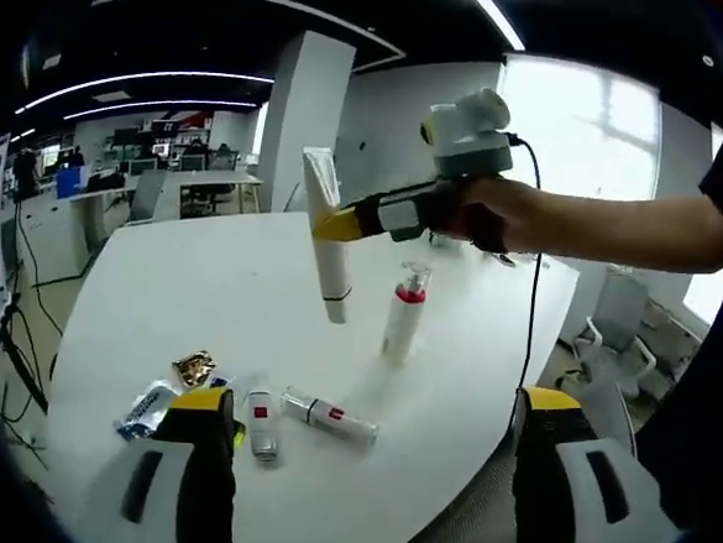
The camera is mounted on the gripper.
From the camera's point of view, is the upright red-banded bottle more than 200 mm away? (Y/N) Y.
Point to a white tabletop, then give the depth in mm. (160, 299), 424 mm
